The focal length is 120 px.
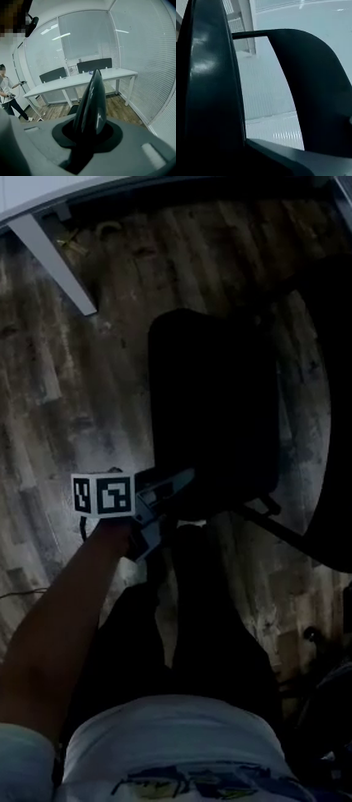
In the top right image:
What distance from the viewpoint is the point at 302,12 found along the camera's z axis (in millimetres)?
1370

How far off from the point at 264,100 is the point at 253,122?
0.227 metres

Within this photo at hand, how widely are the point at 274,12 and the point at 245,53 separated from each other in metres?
0.684

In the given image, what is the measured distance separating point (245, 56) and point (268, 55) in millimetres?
224

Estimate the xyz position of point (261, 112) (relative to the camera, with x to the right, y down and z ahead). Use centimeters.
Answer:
(-1.8, 21.6, 114.6)

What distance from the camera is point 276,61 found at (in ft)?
4.070

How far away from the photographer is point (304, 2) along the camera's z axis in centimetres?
138.7

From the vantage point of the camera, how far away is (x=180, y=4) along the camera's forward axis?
0.907 metres

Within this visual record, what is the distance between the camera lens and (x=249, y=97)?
1.162m

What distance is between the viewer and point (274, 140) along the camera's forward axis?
1.108 m

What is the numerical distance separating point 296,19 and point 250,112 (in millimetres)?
1129

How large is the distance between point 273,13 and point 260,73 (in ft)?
2.462

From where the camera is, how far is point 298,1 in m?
1.363

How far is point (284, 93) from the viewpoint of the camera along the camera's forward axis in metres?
1.188

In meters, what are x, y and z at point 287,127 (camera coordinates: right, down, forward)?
(0.213, 0.347, 1.134)

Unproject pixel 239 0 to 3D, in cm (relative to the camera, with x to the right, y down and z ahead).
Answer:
(-8.7, -41.6, 51.0)

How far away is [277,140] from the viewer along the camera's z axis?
1110mm
